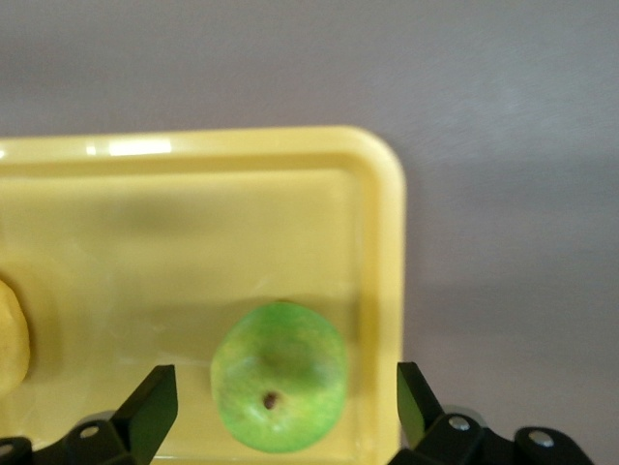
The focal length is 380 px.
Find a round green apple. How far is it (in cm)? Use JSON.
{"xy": [278, 367], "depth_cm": 19.8}
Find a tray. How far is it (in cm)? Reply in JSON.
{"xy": [142, 241], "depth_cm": 25.6}
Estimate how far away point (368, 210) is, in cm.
23.0
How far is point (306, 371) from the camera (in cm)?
19.9
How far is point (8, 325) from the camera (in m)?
0.259
